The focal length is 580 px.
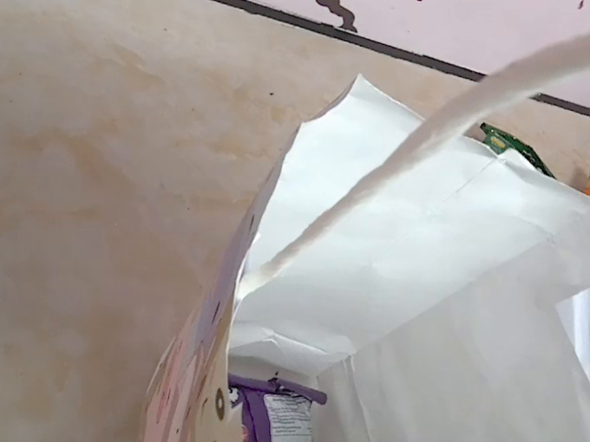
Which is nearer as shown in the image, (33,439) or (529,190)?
(529,190)

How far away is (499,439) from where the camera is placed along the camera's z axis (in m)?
0.255

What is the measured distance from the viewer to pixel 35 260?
0.379 metres

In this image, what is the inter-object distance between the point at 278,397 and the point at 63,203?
0.627 ft

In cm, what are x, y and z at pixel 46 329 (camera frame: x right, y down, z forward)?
(-14.8, 6.1, 36.2)

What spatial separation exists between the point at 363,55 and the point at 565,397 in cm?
48.2

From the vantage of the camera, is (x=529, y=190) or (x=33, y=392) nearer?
(x=529, y=190)

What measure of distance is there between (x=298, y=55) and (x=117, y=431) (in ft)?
1.244

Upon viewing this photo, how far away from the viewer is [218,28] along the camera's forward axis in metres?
0.557

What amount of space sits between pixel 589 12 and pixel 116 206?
661 millimetres

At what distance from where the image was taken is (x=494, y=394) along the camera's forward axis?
0.257 metres

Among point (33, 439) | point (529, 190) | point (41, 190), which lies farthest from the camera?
point (41, 190)

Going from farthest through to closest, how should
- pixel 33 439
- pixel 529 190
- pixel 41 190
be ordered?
pixel 41 190 → pixel 33 439 → pixel 529 190

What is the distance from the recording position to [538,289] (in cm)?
23.3

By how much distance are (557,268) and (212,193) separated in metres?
0.296

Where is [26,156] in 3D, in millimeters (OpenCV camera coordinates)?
(-182, -42, 410)

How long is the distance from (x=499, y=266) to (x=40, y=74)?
36.3cm

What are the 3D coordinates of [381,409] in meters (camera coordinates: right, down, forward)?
(0.050, 0.101, 0.332)

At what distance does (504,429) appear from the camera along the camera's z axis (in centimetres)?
25.3

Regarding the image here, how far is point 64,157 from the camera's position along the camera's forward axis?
423mm

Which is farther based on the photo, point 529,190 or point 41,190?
point 41,190

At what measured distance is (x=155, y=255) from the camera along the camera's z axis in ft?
1.370

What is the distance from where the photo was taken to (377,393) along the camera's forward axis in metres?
0.335
